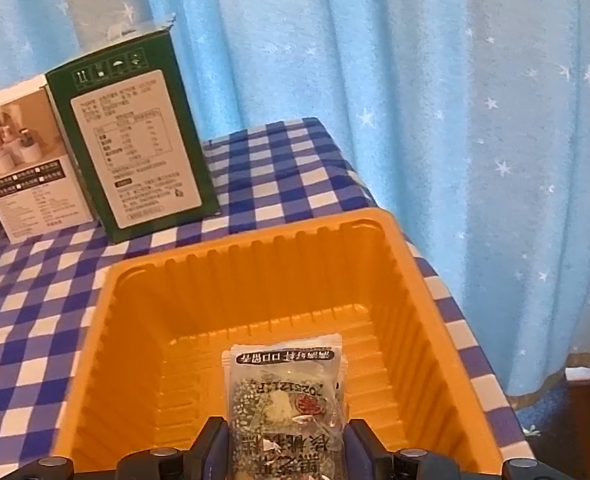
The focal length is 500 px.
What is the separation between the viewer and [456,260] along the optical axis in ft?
2.972

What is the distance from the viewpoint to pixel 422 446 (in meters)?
0.247

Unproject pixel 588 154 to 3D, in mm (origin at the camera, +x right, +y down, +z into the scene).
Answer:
(492, -160, 742)

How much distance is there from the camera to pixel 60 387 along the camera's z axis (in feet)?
1.176

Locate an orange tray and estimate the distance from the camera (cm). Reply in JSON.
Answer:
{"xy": [126, 330], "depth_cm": 33.5}

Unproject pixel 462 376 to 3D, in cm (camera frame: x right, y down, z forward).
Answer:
(8.0, 6.3, 22.4)

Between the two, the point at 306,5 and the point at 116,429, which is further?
the point at 306,5

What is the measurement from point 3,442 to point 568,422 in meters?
1.165

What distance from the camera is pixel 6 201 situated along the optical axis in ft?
1.874

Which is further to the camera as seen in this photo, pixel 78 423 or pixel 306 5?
pixel 306 5

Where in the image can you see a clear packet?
[285, 451]

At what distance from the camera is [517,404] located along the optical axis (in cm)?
105.9

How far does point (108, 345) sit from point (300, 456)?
0.212 m

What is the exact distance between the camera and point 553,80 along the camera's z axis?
66.7cm

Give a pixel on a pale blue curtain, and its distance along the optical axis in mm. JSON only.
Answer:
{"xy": [423, 46], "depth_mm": 702}

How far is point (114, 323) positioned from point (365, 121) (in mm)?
602

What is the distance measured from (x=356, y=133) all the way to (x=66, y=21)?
1.850 feet

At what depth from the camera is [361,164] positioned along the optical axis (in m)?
0.856

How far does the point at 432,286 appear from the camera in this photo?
376 mm

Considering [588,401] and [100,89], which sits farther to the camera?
[588,401]
